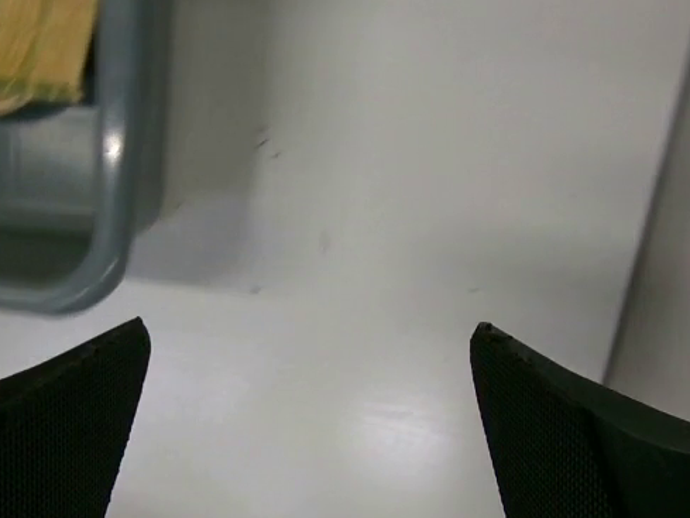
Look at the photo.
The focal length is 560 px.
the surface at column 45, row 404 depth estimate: 9.4 cm.
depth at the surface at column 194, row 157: 43.0 cm.
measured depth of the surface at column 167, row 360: 45.3 cm.
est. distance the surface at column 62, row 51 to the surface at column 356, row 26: 21.1 cm.
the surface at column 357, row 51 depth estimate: 41.7 cm.
